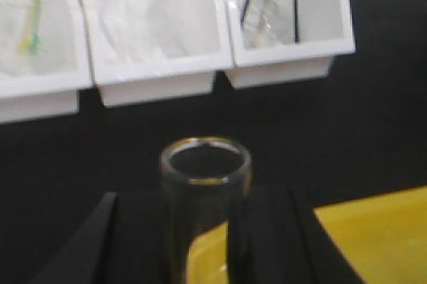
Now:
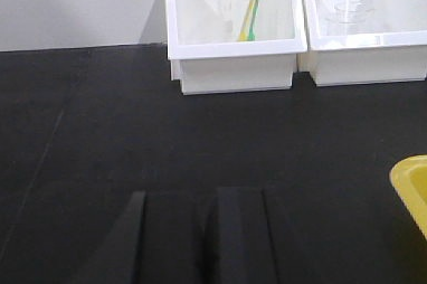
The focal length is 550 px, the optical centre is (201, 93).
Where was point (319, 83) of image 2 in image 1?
[107, 105]
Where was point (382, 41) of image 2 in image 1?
[167, 70]
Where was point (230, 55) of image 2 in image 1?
[2, 95]
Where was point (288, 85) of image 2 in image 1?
[75, 110]
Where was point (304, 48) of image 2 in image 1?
[88, 82]
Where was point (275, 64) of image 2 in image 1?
[56, 96]
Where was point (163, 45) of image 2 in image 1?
out of view
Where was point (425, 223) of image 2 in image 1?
out of view
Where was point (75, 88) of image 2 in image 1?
out of view
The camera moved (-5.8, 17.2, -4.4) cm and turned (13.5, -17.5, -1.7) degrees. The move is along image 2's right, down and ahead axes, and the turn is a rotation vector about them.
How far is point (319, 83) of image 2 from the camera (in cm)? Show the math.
Match in image 1: (107, 105)
Lens distortion: small
Corrected for the turn = (107, 105) rotated by (-13.5, 17.5, 1.7) degrees = (275, 238)
Shift in y = 238 - 83 = 155 px
Pixels from centre = 238 - 93 = 145 px
Depth = (focal length × move down - pixels from centre × move ahead) / shift = (550 × 17.2 - 145 × (-4.4)) / 155 = (9460 - (-638)) / 155 = 10098 / 155 = 65.1 cm
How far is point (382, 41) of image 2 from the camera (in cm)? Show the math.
Match in image 1: (167, 70)
Lens distortion: small
Corrected for the turn = (167, 70) rotated by (-13.5, 17.5, 1.7) degrees = (338, 205)
Shift in y = 205 - 41 = 164 px
Pixels from centre = 205 - 93 = 112 px
Depth = (focal length × move down - pixels from centre × move ahead) / shift = (550 × 17.2 - 112 × (-4.4)) / 164 = (9460 - (-492.8)) / 164 = 9952.8 / 164 = 60.7 cm
